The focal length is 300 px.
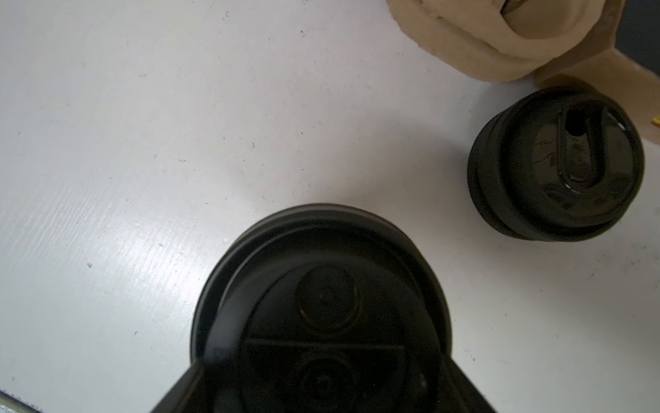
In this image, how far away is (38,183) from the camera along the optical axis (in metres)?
0.194

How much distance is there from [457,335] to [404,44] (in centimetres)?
19.9

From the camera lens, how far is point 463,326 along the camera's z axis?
0.228m

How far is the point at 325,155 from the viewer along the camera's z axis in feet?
0.702

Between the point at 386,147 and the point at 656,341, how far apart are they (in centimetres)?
24.9

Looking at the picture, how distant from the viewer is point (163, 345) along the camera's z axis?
20.6 cm

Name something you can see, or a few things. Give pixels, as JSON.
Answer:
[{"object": "round black plastic lid", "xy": [324, 294]}]

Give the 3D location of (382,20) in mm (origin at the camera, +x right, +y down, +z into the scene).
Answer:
(36, -122, 215)

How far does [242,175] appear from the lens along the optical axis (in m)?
0.209

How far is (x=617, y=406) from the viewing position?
0.795 feet

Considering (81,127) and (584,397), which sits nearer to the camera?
(81,127)

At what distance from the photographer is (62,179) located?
0.196 meters

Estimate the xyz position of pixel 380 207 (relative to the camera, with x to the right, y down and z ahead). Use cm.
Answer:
(3.5, 0.0, 21.9)

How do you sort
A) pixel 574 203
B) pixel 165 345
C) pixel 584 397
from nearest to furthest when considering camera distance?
pixel 574 203, pixel 165 345, pixel 584 397

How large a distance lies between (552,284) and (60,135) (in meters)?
0.362

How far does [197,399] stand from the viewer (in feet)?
0.263

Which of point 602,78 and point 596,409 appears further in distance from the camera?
point 596,409

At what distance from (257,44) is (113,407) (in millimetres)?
254
